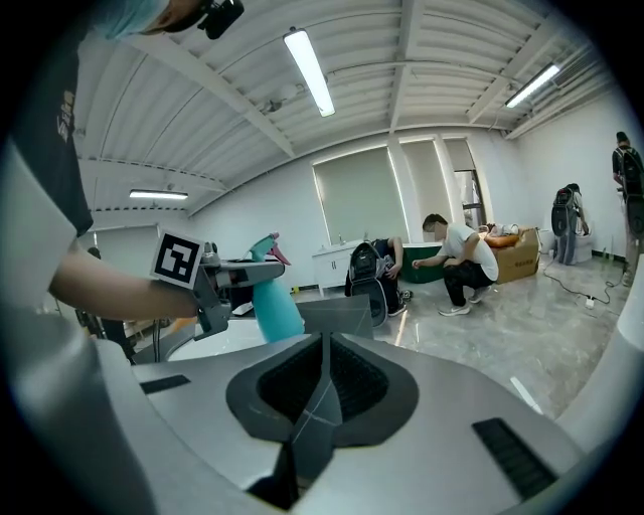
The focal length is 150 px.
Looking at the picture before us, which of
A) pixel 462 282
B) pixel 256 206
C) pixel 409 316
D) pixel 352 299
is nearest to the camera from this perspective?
pixel 352 299

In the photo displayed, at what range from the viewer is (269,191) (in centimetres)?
311.5

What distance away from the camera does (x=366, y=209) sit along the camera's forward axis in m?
2.876

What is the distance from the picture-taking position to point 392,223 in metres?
2.825

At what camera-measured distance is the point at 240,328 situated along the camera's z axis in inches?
18.75

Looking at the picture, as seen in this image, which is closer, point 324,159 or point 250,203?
point 324,159

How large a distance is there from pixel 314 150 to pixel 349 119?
34.69 inches

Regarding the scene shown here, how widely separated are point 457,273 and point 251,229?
3.765 m

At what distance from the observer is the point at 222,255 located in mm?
3624

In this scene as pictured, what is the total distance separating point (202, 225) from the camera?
3.647 m

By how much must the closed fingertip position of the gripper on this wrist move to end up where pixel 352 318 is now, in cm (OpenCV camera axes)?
(8.5, 11.3, 29.4)

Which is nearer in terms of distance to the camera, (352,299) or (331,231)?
(352,299)

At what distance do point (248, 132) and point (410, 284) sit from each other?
3583 mm

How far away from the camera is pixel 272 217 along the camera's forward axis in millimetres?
3193

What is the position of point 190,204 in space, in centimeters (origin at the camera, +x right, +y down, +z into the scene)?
(-384.7, -155.6, 340.5)

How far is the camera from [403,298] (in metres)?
1.800

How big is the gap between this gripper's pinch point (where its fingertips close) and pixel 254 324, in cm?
49.2

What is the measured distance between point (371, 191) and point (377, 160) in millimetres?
677

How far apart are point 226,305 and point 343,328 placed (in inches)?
10.81

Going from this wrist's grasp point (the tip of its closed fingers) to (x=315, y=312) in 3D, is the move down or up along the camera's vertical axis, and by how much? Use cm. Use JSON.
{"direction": "down", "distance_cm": 12.3}

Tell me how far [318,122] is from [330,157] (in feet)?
2.606

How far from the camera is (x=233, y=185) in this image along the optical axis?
3.081 m

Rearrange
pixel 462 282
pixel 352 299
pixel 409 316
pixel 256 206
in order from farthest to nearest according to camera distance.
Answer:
1. pixel 256 206
2. pixel 409 316
3. pixel 462 282
4. pixel 352 299

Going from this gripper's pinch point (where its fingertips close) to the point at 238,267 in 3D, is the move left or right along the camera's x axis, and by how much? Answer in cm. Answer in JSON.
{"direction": "left", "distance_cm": 11.8}

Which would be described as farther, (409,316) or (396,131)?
(396,131)

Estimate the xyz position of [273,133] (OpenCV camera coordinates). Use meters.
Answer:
(-0.810, -1.991, 1.939)

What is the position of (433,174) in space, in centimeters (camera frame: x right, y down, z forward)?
(216.9, -168.0, 241.9)
